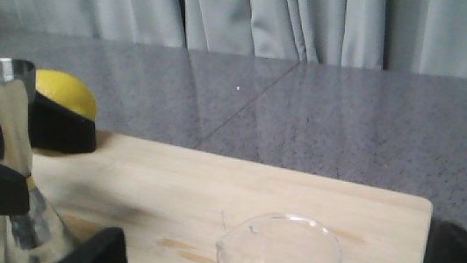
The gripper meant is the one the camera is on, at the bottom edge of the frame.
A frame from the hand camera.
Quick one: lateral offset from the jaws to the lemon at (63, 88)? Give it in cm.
17.4 cm left.
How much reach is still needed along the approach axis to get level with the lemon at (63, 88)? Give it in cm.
Around 24.3 cm.
